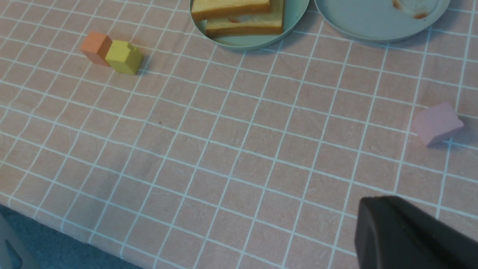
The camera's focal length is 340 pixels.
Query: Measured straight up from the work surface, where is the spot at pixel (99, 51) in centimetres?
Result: 3.4 cm
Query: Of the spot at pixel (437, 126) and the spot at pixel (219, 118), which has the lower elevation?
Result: the spot at pixel (219, 118)
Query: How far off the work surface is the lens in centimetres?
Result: 41.1 cm
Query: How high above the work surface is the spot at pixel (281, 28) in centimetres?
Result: 1.6 cm
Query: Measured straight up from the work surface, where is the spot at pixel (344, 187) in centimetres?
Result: 0.0 cm
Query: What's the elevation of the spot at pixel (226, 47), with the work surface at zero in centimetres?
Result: 1.5 cm
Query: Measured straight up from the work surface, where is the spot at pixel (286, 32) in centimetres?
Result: 2.0 cm
